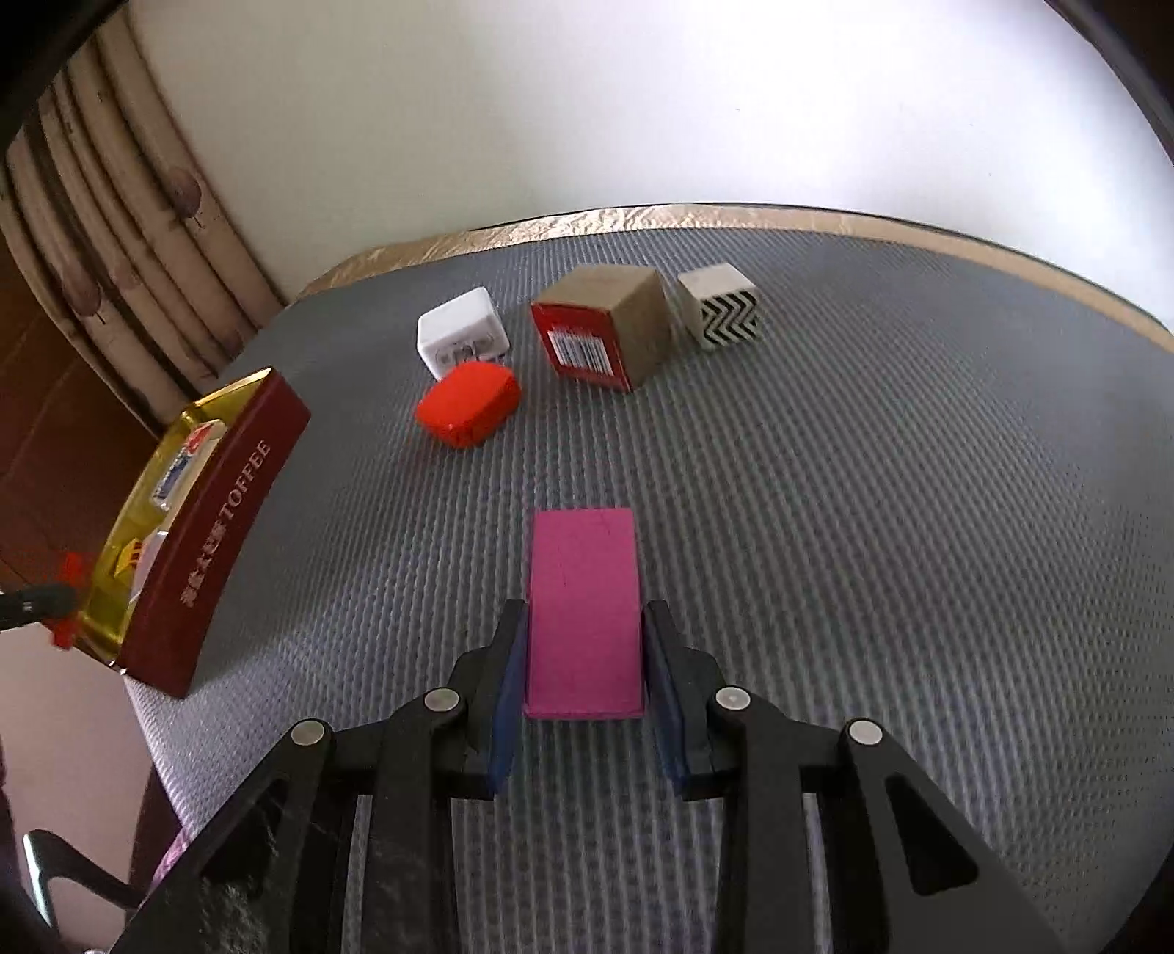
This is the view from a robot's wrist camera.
Q1. Estimate the offset from the camera to the white charger in cm, expressed along x right, y down, z forward.
A1. (-6.7, -9.5, 22.7)

